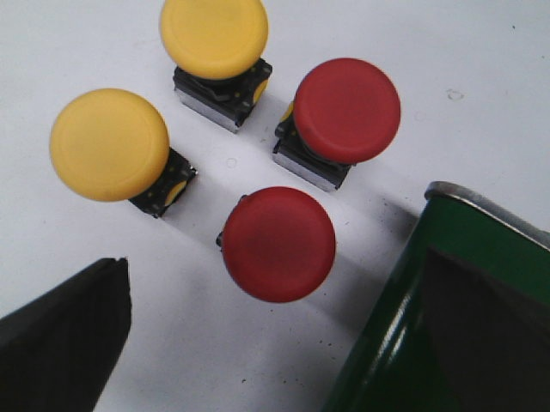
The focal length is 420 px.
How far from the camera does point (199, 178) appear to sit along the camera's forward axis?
215mm

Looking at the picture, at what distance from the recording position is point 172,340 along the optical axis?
0.664ft

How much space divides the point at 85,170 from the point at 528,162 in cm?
21.9

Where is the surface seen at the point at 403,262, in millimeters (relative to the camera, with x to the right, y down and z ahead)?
(47, 28, 155)

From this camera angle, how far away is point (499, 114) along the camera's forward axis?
233 mm

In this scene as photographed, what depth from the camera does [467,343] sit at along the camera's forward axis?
0.278ft

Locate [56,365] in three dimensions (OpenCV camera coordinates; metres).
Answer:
(-0.036, 0.030, 0.071)

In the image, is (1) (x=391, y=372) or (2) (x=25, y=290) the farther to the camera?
(2) (x=25, y=290)

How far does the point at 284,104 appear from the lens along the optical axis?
0.22 meters

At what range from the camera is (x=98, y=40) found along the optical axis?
0.727ft

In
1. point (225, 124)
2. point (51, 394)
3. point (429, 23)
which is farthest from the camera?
point (429, 23)

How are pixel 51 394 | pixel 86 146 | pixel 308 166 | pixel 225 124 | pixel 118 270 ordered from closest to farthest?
pixel 51 394, pixel 118 270, pixel 86 146, pixel 308 166, pixel 225 124

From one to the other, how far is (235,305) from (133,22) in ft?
0.51

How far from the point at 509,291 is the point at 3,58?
24.4 cm

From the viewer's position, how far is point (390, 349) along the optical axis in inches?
5.65

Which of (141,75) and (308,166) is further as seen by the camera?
(141,75)

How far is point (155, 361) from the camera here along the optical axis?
201mm

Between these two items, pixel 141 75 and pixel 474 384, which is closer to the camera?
pixel 474 384

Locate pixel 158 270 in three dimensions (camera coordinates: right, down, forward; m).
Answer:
(-0.057, 0.041, 0.207)

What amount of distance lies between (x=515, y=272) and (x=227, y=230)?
0.10 meters

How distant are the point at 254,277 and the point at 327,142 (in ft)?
0.17

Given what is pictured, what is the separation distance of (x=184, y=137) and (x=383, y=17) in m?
0.13

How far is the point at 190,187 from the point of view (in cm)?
21.4
